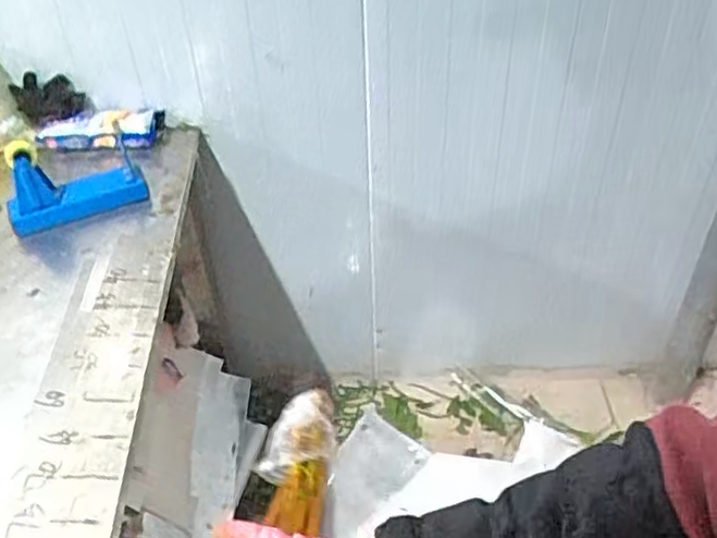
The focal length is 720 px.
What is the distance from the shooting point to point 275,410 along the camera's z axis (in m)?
1.722

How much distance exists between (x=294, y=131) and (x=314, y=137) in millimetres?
37

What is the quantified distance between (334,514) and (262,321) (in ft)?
1.435

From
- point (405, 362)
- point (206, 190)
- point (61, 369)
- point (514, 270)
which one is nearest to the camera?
point (61, 369)

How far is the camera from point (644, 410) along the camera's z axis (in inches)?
68.00

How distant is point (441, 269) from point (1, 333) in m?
0.941

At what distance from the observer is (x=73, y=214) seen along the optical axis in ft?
3.314

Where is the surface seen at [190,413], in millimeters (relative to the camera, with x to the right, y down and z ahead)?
(-322, 277, 1357)

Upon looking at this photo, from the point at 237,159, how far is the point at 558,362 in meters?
1.018

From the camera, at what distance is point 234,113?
118.5 centimetres

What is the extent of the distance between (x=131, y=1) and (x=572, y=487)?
0.969 m

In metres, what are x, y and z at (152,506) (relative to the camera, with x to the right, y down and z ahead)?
(-0.352, 0.407, 1.207)

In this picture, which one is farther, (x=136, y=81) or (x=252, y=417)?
(x=252, y=417)

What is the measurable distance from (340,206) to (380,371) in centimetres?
57.2

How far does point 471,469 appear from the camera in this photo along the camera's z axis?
1583mm

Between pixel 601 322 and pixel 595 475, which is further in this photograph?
pixel 601 322

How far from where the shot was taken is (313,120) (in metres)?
1.153

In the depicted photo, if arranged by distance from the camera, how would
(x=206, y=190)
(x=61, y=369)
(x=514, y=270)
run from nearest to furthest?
(x=61, y=369) → (x=206, y=190) → (x=514, y=270)

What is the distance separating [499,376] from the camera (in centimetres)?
178.4

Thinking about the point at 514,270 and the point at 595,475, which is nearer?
the point at 595,475

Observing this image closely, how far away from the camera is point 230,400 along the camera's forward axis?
1478mm

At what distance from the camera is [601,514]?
0.417m

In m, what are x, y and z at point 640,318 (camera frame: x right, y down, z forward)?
(0.679, 0.119, 1.771)
